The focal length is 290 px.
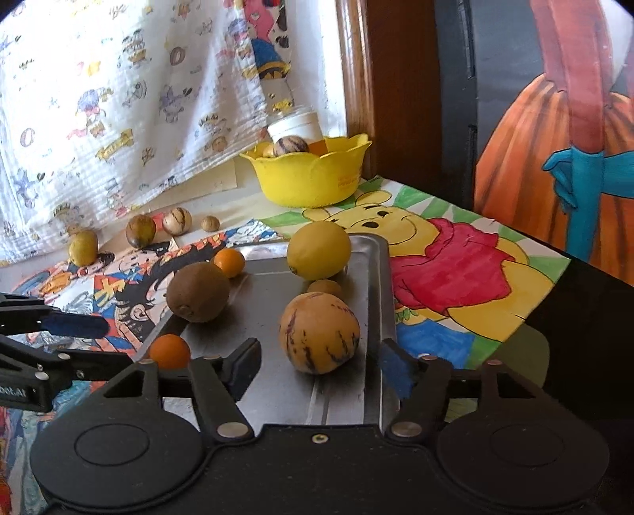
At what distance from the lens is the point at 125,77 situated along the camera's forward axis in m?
0.31

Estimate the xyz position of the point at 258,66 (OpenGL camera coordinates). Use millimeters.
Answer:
(-119, 396, -460)

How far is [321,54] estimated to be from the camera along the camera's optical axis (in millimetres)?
513

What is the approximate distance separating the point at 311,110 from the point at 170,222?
0.926ft

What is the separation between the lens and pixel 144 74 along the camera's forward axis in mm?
330

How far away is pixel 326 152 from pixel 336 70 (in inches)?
9.08

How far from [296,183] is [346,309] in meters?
0.28

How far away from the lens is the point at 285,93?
0.48 metres

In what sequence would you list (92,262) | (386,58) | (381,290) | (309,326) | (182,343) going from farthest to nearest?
(386,58) > (92,262) > (381,290) > (182,343) > (309,326)

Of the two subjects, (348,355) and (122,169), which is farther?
(122,169)

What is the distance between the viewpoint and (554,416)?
0.157 feet

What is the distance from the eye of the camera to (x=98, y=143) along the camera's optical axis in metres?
0.34

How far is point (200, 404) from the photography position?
0.206ft

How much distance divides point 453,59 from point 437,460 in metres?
0.72

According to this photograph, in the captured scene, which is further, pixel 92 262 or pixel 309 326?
pixel 92 262

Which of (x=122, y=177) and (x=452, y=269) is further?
(x=122, y=177)

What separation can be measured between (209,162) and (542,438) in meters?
0.56

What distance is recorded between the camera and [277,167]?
0.40 m

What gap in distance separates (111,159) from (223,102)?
21.7 centimetres

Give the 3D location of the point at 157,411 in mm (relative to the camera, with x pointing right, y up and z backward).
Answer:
(-38, -32, -56)

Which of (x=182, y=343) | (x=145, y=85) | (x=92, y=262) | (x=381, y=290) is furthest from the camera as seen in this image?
(x=92, y=262)

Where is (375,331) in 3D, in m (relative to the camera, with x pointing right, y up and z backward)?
(0.039, -0.041, -0.205)

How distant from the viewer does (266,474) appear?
4.4 cm
